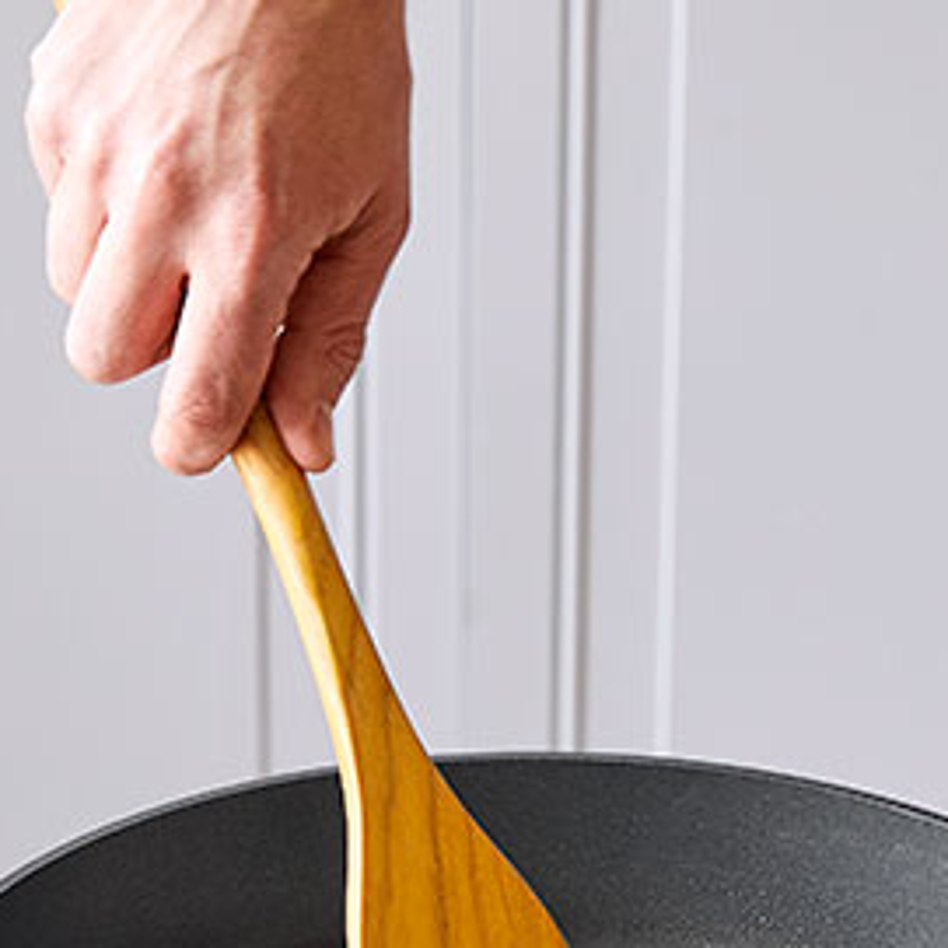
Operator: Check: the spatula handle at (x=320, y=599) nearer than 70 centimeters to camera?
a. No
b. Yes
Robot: a.
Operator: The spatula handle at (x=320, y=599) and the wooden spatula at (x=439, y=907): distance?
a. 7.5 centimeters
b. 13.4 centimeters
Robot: a.
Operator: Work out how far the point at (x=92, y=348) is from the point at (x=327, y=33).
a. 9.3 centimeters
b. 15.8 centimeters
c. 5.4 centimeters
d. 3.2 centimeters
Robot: a.
